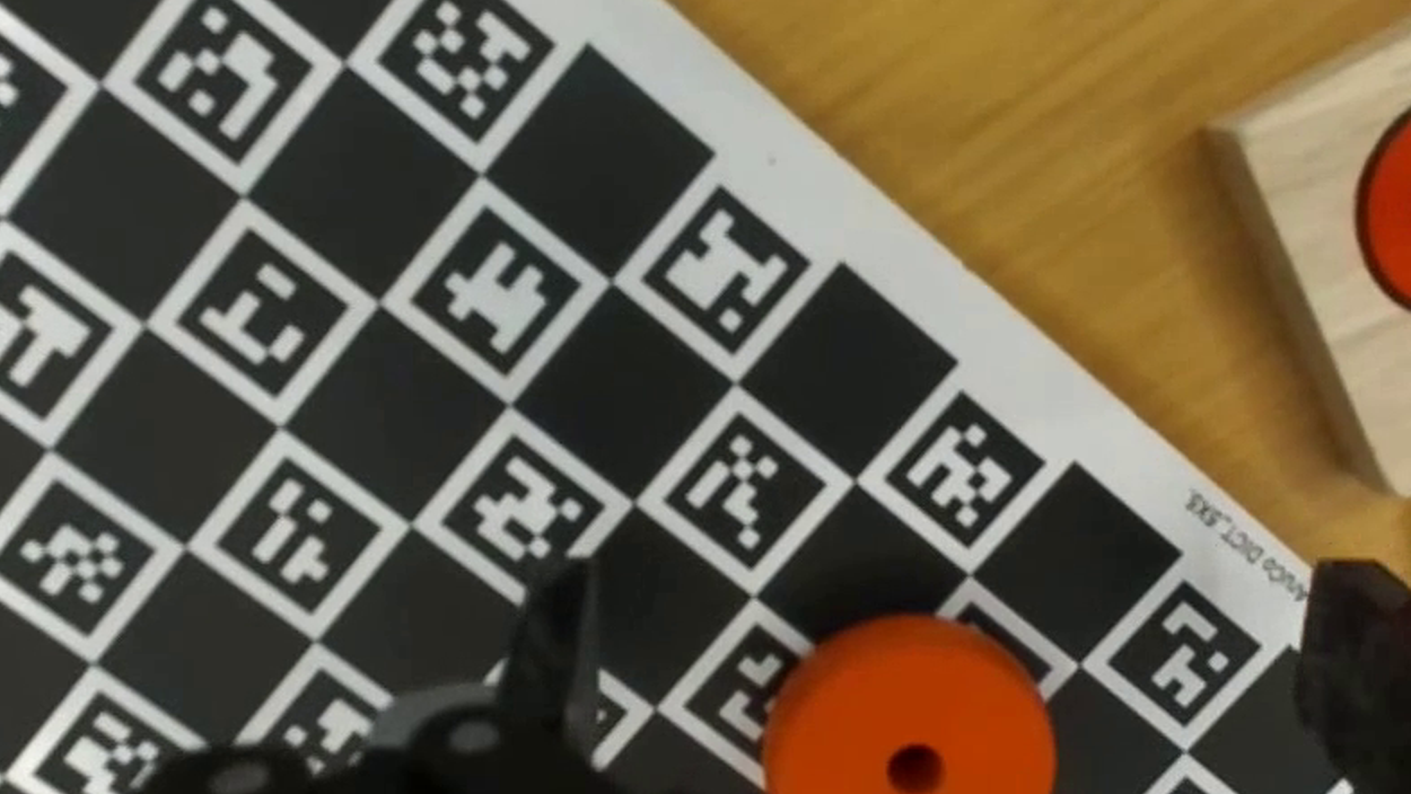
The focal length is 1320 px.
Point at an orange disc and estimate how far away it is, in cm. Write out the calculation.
Position in the image: (911, 758)
Edge pixels: (767, 783), (1049, 726)
Size in pixels = √((1049 - 767)² + (783 - 726)²) = 288 px
True size ≈ 3.6 cm
Depth = focal length · true size / size in pixels = 1320 · 3.6 / 288 = 16.5 cm
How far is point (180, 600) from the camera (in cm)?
16.7
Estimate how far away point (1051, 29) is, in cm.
16.1
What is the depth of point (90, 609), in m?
0.17
